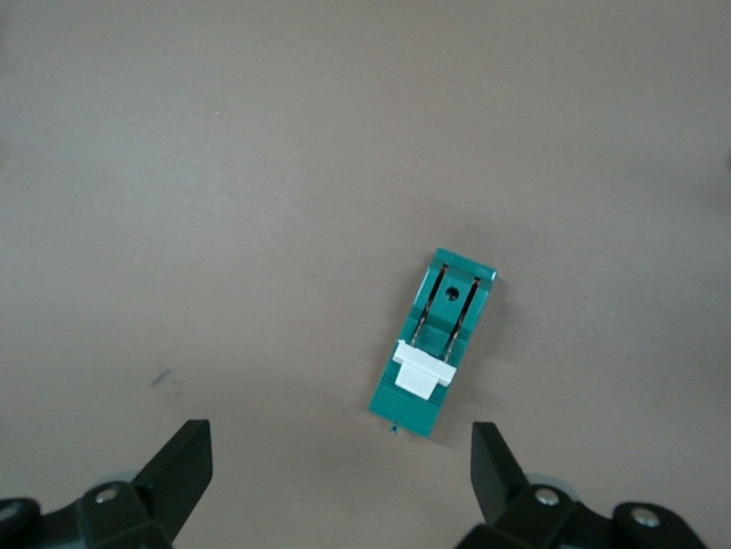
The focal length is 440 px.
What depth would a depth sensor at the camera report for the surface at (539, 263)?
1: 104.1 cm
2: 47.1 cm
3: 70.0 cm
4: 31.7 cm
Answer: 4
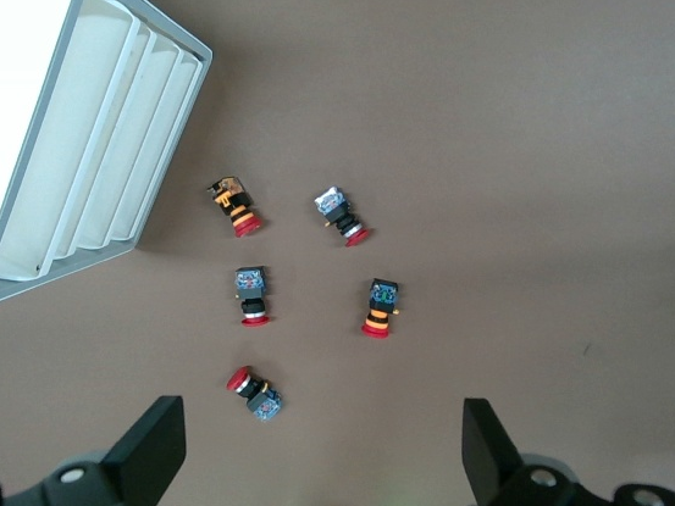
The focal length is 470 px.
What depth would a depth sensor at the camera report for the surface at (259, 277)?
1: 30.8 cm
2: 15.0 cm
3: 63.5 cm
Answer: 3
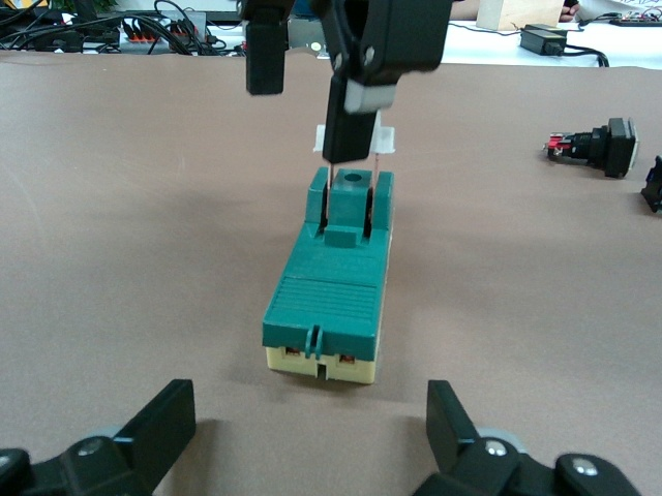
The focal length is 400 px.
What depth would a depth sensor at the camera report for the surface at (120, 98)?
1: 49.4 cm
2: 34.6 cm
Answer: 1
